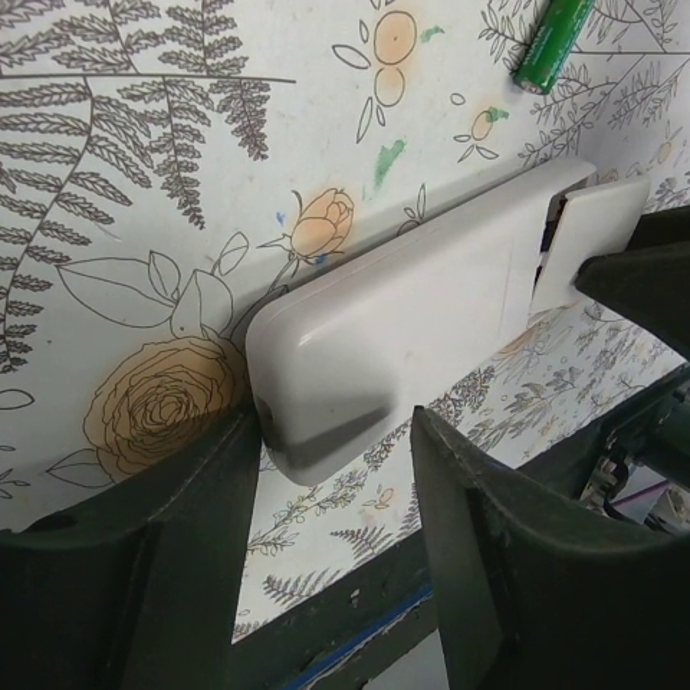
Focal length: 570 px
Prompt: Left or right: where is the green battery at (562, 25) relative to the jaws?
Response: right

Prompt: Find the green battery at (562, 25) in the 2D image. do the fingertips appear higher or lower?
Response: lower

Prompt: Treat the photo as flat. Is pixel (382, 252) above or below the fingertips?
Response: above

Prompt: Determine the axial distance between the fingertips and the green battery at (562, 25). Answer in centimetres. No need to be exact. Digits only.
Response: 8

